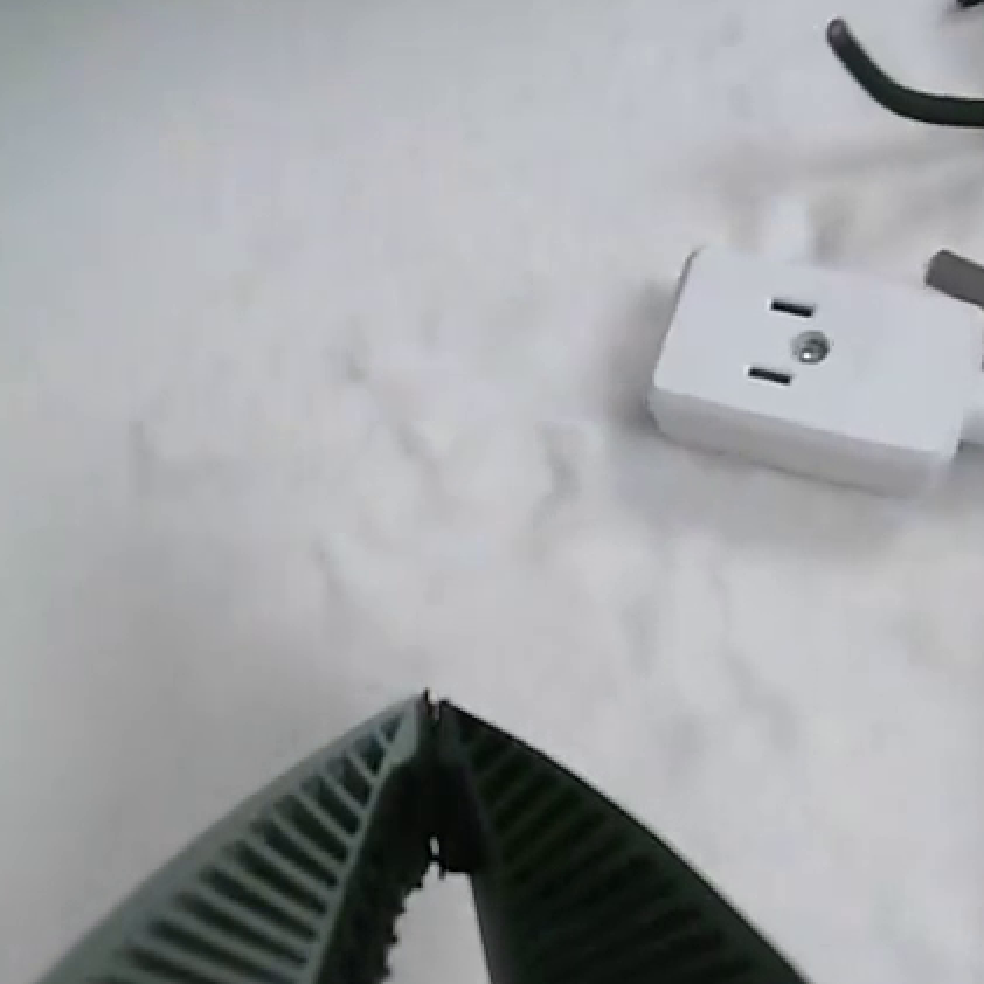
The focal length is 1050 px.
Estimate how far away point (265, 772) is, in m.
0.20
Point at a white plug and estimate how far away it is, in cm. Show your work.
Location: (847, 379)
Endpoints: (819, 475), (863, 277)
Apparent size = sqrt((863 - 819)^2 + (475 - 277)^2) = 203 px
True size: about 3.3 cm
Distance = focal length * true size / apparent size = 1050 * 3.3 / 203 = 17.1 cm
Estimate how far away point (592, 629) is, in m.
0.18
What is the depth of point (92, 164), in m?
0.26
